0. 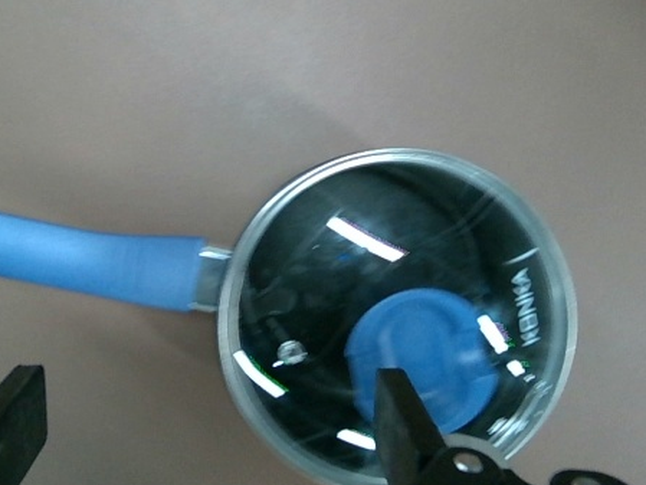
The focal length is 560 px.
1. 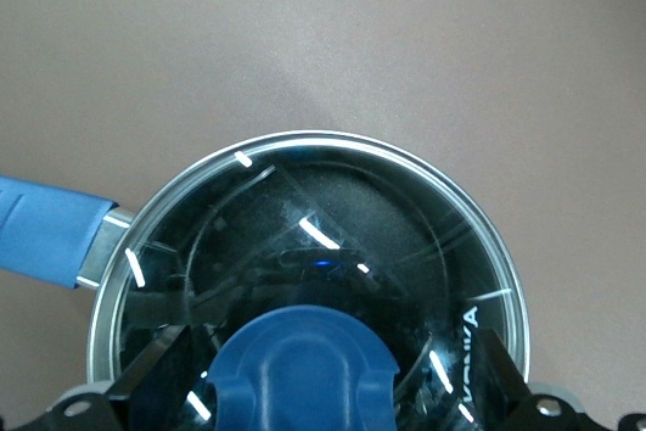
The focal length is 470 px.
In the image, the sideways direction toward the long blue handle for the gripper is left.
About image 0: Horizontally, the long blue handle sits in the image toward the left.
